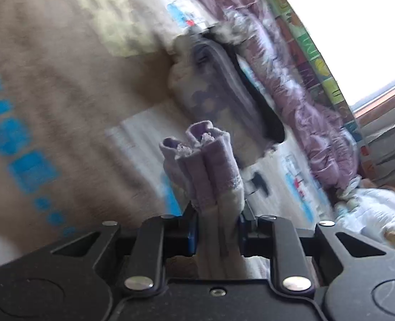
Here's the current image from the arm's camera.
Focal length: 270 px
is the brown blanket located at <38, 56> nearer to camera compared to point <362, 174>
Yep
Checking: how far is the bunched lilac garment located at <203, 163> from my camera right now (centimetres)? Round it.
12 centimetres
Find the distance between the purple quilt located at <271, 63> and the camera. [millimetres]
1301 millimetres
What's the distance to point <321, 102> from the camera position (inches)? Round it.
63 inches
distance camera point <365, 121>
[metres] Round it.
1.60 metres
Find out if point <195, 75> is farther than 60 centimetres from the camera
Nope
